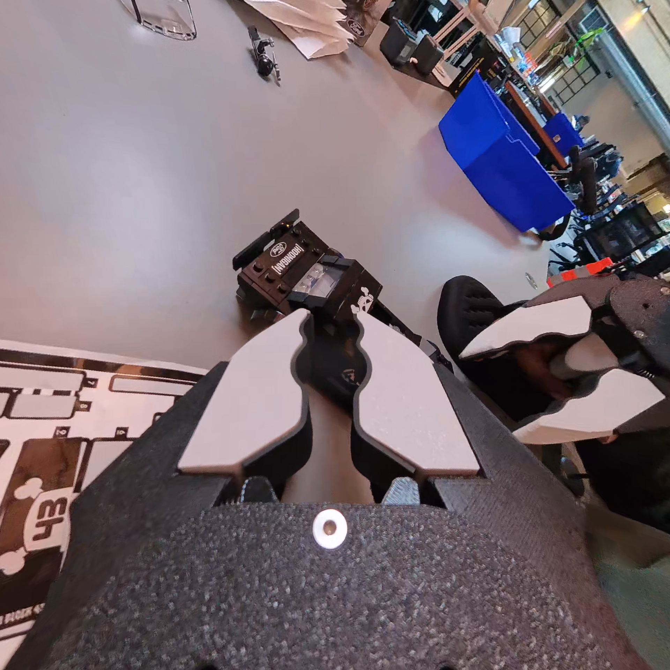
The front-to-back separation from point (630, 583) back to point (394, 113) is 259 millimetres.
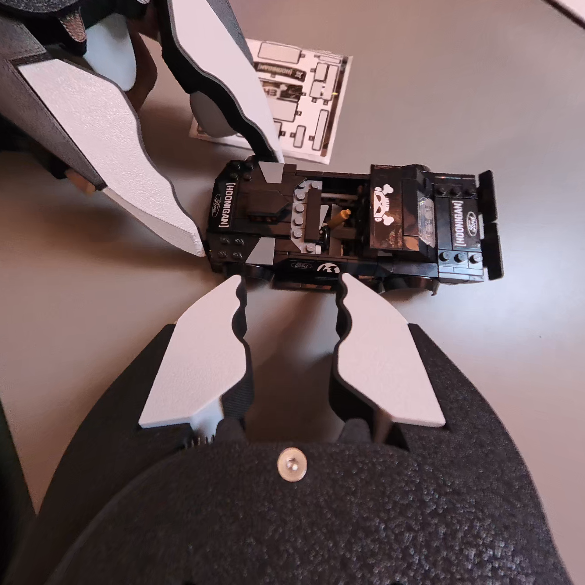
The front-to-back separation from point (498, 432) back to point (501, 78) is 132 millimetres.
